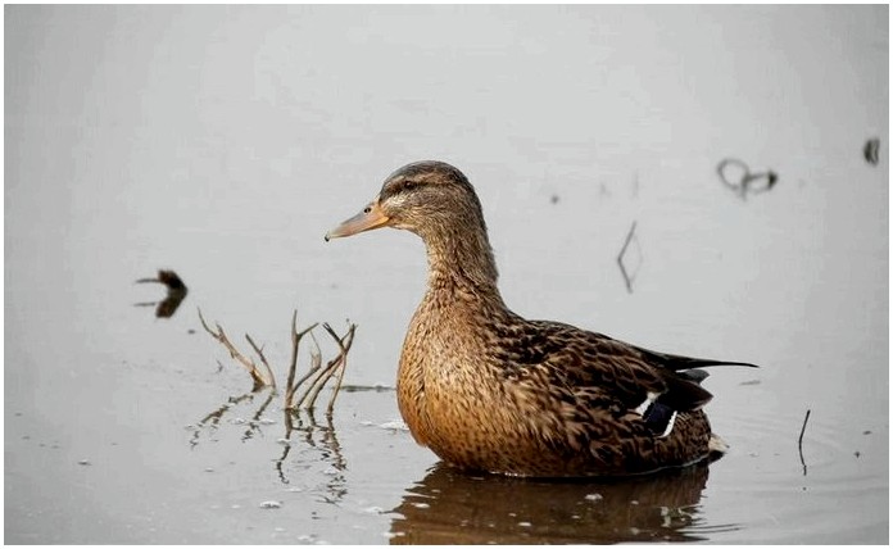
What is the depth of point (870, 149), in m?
15.688
